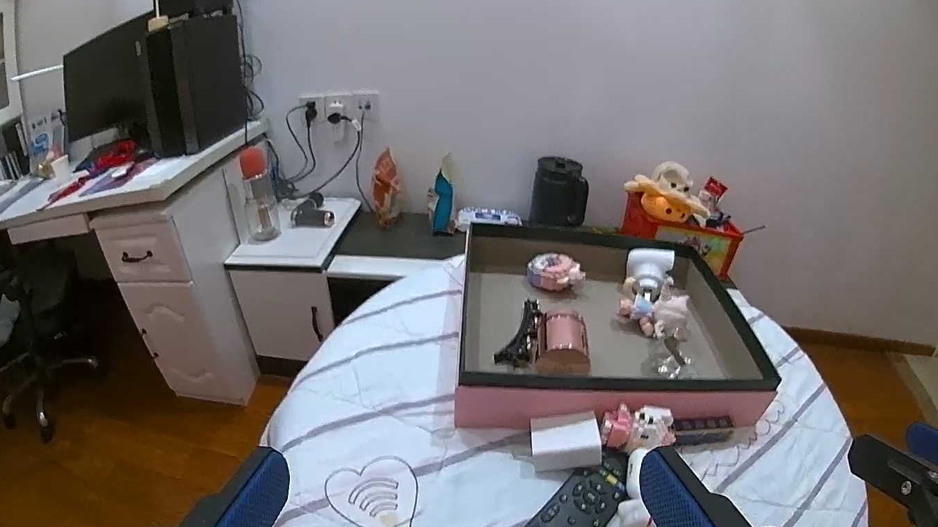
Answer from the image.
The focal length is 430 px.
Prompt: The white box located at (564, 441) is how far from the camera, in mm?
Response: It's about 286 millimeters away.

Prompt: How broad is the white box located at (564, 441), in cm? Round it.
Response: I'd put it at 5 centimeters.

